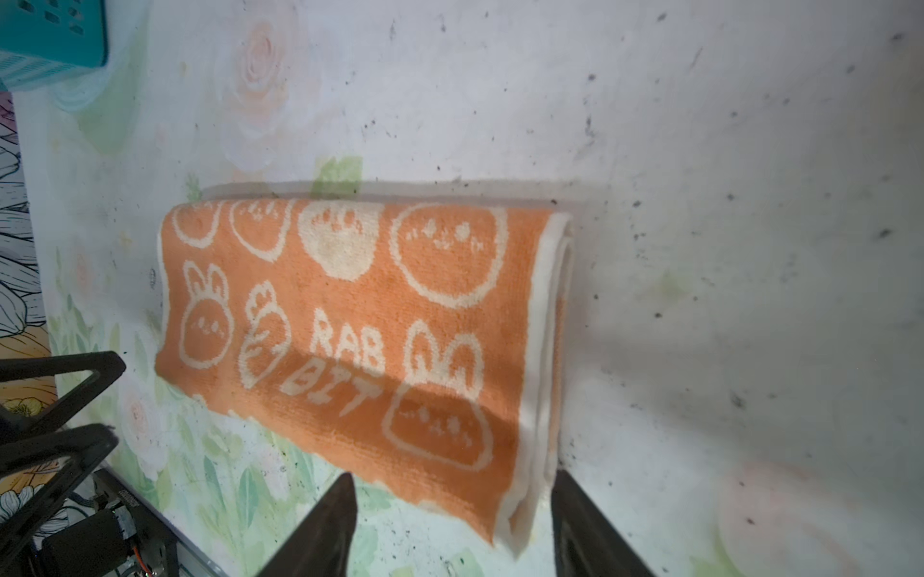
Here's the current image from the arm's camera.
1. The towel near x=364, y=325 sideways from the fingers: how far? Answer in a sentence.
The lateral move that lines the hand up with the towel near x=364, y=325 is 1.6 in to the left.
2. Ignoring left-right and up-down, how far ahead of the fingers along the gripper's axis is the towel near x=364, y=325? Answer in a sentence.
The along-axis distance from the fingertips to the towel near x=364, y=325 works out to 2.8 in.
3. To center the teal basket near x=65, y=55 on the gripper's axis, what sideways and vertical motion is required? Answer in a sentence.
Relative to where the gripper currently aims, the teal basket near x=65, y=55 lies 12.0 in to the left and 5.5 in up.
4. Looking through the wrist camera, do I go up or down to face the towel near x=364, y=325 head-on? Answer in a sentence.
Per the wrist feed, pointing the jaws at the towel near x=364, y=325 needs a move up.
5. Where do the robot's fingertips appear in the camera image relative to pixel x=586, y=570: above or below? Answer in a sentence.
In the camera image, the robot's fingertips are above pixel x=586, y=570.
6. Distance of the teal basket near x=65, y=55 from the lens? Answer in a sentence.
Relative to the camera, the teal basket near x=65, y=55 sits at a depth of 10.2 in.
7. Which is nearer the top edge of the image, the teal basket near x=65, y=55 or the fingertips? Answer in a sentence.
The teal basket near x=65, y=55 is closer to the top edge than the fingertips.
